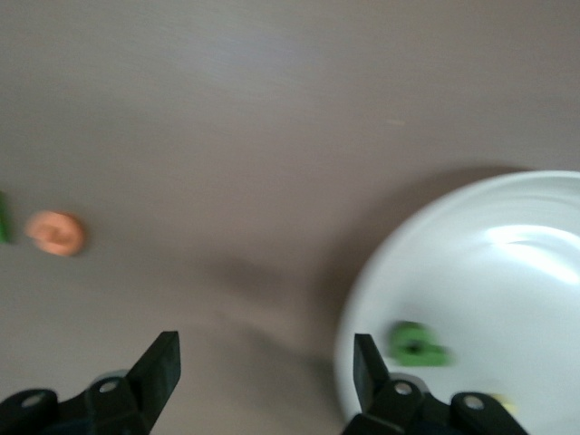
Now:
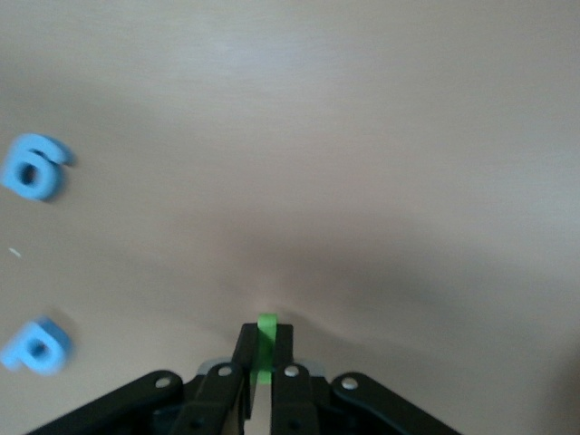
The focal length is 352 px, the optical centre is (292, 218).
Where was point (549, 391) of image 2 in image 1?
[307, 280]
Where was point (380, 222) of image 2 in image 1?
[152, 118]
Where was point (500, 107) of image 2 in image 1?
[249, 17]
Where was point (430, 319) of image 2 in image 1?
[199, 209]
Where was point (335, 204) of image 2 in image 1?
[114, 101]
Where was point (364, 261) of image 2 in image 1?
[141, 153]
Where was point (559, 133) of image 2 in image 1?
[300, 42]
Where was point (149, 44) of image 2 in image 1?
out of view
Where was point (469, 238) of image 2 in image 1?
[229, 135]
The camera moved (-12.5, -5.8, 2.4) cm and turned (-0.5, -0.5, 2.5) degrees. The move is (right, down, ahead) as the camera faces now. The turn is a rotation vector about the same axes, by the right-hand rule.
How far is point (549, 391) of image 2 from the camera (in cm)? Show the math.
Match in image 1: (307, 280)
Lens distortion: small
With the camera's turn undone = (307, 280) rotated by (0.5, 0.5, -2.5) degrees = (313, 276)
Disparity in x = 313 - 549 = -236 px
Pixels from centre = 313 - 292 = 21 px
Depth = (focal length * move right - pixels from centre * move ahead) / disparity = (352 * (-12.5) - 21 * 2.4) / (-236) = (-4400 - 50.4) / (-236) = -4450.4 / (-236) = 18.9 cm
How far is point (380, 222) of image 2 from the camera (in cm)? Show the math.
Match in image 1: (152, 118)
Lens distortion: small
With the camera's turn undone = (152, 118) rotated by (0.5, 0.5, -2.5) degrees = (151, 121)
Disparity in x = 151 - 380 = -229 px
Pixels from centre = 151 - 292 = -141 px
Depth = (focal length * move right - pixels from centre * move ahead) / disparity = (352 * (-12.5) - (-141) * 2.4) / (-229) = (-4400 - (-338.4)) / (-229) = -4061.6 / (-229) = 17.7 cm
